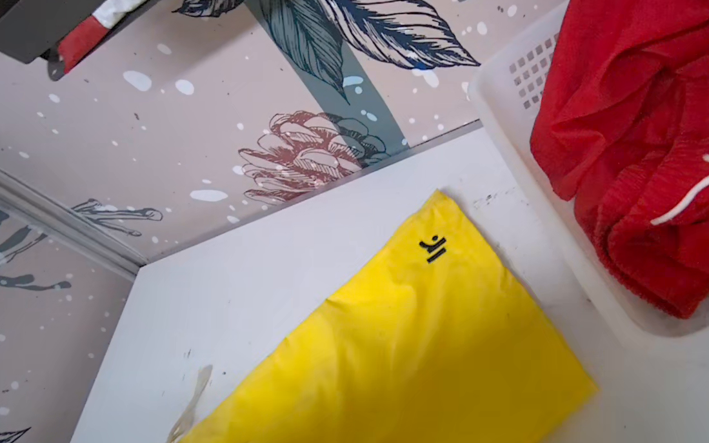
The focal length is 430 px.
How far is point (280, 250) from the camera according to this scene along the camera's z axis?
0.685m

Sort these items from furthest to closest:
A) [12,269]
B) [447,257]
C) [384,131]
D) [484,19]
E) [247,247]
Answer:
[12,269] → [247,247] → [384,131] → [484,19] → [447,257]

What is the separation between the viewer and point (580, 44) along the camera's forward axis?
0.345 metres

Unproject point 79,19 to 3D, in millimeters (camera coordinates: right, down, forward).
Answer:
(-225, -154, 425)

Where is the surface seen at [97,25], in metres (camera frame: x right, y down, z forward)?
(-0.215, -0.153, 0.431)

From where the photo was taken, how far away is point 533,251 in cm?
43.2

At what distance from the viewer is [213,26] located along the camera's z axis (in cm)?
60.1

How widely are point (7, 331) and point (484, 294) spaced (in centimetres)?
77.7

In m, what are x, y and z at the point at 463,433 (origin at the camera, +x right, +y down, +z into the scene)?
(0.098, 0.177, 0.360)

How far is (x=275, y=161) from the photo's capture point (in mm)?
741

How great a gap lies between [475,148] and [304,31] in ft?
0.833

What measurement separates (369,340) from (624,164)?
306mm

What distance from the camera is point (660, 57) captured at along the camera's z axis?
0.340m

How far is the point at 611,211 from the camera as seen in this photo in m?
0.322

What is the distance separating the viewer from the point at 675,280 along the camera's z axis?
0.987 feet

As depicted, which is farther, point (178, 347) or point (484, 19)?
point (178, 347)

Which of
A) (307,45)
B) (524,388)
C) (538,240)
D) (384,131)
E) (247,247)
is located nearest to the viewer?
(524,388)

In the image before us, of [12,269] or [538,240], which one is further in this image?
[12,269]

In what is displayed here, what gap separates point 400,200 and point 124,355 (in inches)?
21.22

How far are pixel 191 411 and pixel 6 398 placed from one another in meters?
0.353

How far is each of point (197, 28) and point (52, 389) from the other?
0.615 m

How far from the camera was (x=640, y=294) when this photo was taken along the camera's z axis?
0.318 m
